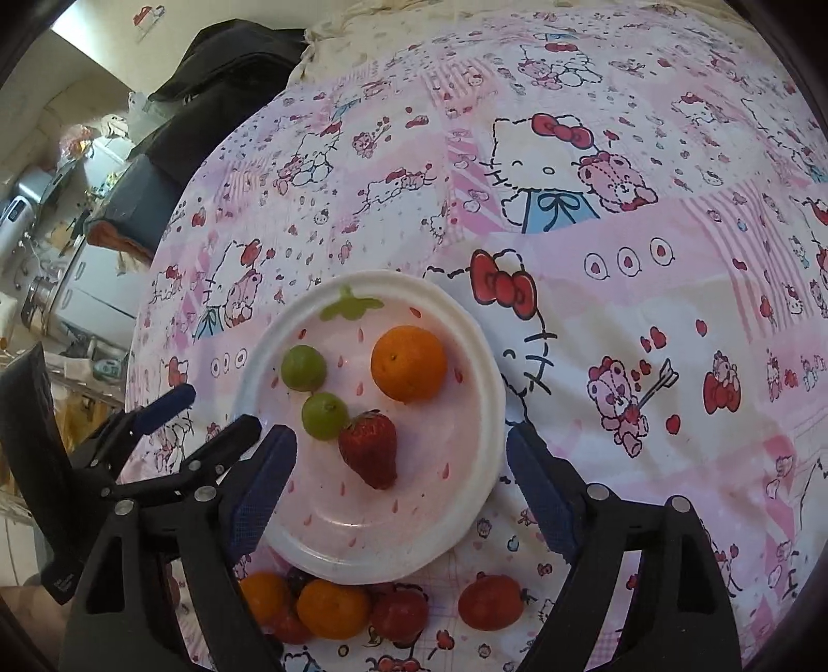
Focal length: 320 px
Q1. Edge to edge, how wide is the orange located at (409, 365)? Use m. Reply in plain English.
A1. The span of the orange located at (409, 365) from edge to edge is 0.04 m.

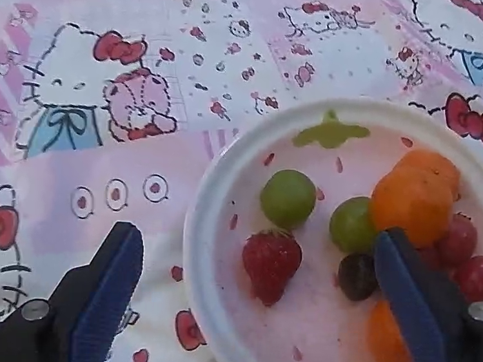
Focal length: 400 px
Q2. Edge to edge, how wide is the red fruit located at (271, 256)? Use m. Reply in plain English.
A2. The span of the red fruit located at (271, 256) from edge to edge is 0.03 m.

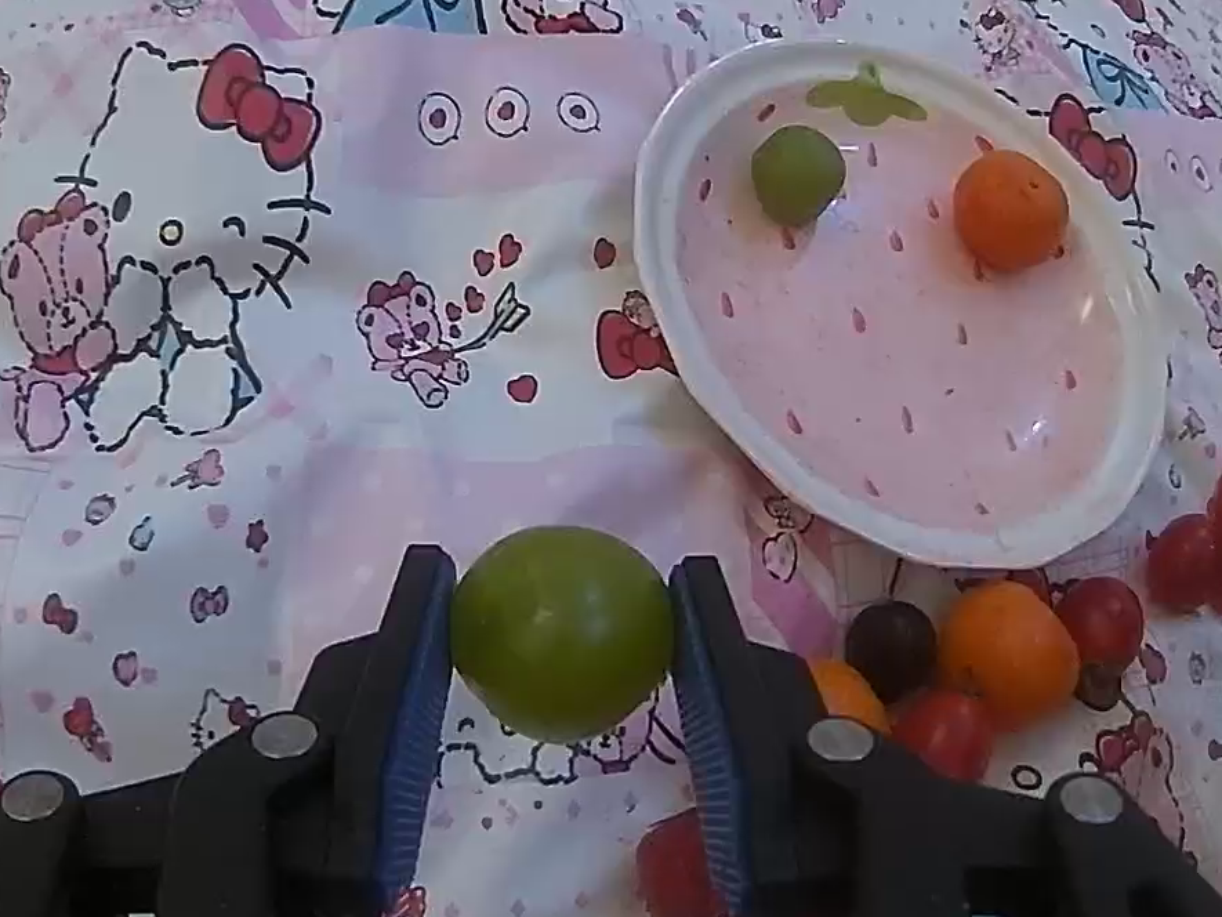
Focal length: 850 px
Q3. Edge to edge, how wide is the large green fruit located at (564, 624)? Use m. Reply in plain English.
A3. The span of the large green fruit located at (564, 624) from edge to edge is 0.03 m.

